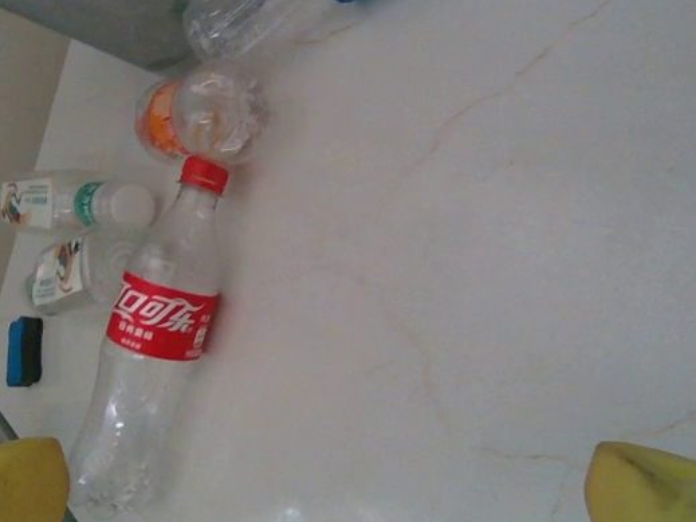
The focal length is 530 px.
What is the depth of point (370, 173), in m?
0.30
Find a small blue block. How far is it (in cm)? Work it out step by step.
Pixel: (24, 350)
Edge pixels: (23, 386), (25, 317)
Size in the image = √((25 - 23)² + (386 - 317)²) = 69 px
Physical size ≈ 7.0 cm
Depth = focal length · physical size / size in the image = 530 · 7.0 / 69 = 53.8 cm
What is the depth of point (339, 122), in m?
0.32
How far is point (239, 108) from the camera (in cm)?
32.1
